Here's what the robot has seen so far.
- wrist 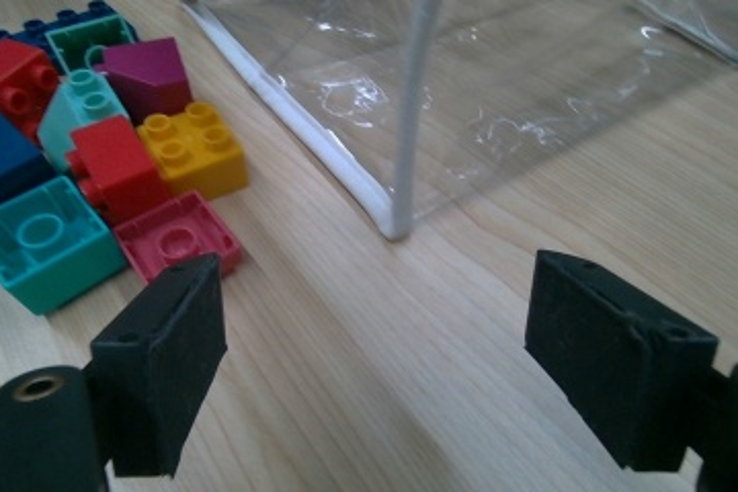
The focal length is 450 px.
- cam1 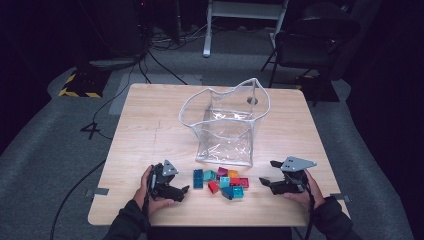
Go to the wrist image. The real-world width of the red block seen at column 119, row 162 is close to 1 inch.
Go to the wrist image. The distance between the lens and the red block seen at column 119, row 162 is 6 inches.
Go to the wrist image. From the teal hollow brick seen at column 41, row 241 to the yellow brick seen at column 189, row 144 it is 2 inches.
